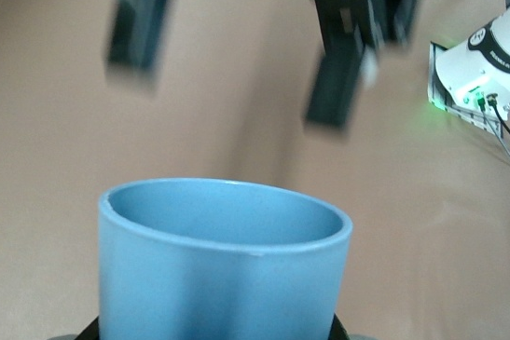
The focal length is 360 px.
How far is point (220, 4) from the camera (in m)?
0.72
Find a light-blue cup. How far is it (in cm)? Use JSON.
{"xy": [221, 270], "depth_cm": 8.8}
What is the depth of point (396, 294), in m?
0.62
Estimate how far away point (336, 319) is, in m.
0.13
